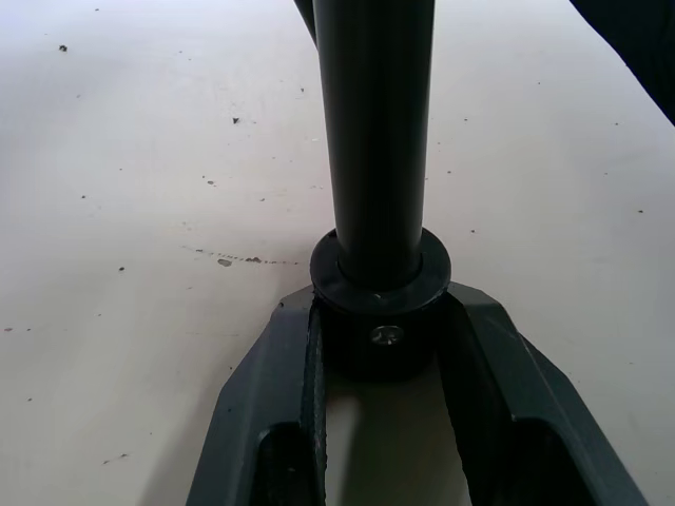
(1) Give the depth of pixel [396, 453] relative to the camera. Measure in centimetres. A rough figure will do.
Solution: 9 cm.
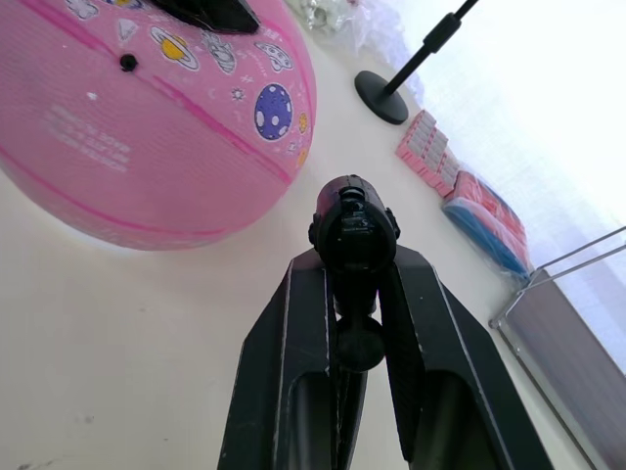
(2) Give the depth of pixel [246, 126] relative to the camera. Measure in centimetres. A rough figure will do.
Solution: 18 cm.
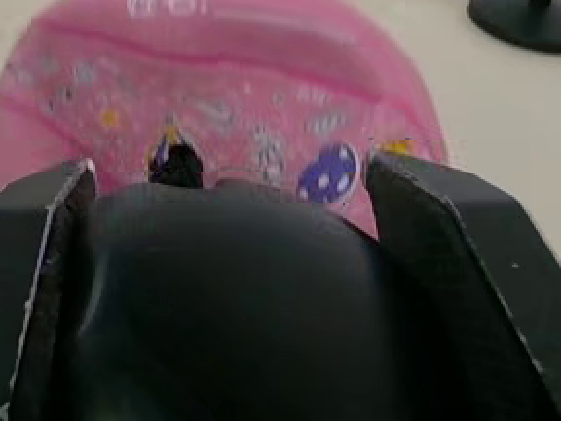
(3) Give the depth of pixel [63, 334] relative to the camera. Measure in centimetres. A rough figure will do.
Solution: 7 cm.
